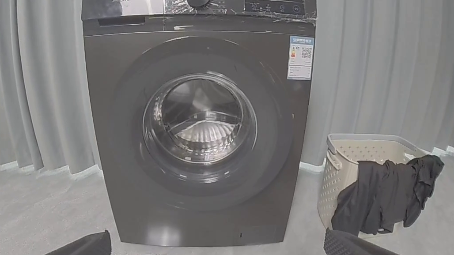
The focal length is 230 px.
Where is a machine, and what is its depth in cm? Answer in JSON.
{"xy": [199, 71], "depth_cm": 53.7}
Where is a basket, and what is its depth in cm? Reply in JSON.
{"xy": [338, 167], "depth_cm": 73.2}
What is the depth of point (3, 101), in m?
1.01
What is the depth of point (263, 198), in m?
0.68
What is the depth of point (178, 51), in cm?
50.9
